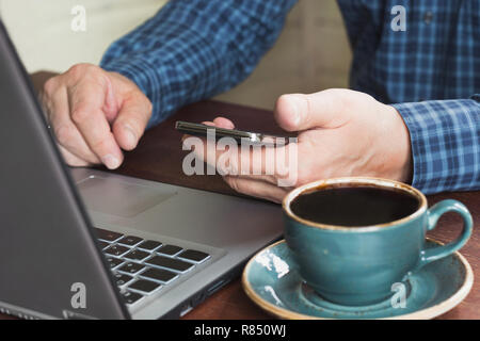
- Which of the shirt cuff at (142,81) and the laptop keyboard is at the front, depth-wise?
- the laptop keyboard
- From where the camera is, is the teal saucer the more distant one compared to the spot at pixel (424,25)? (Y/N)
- N
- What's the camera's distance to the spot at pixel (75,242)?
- 66.2 centimetres
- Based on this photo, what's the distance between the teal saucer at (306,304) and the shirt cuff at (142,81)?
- 59.3 centimetres
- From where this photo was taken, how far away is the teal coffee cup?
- 69.6 centimetres
